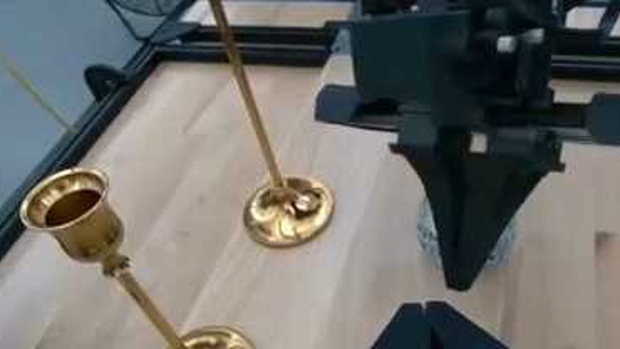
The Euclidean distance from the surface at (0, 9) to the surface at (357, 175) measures 352 centimeters.
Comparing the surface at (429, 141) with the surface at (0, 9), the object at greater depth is the surface at (0, 9).
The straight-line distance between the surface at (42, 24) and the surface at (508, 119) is 335 centimeters.
